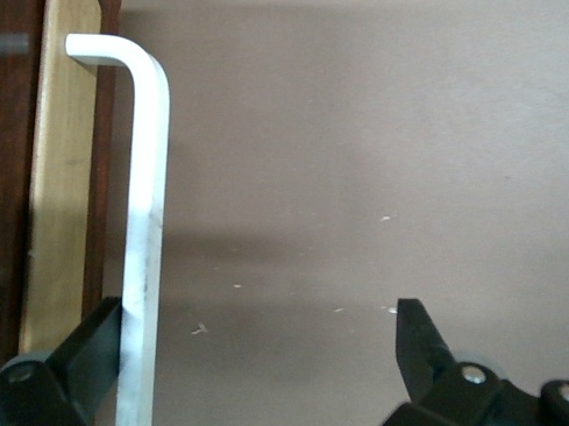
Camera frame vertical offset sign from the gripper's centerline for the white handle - Up.
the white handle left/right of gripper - Left.
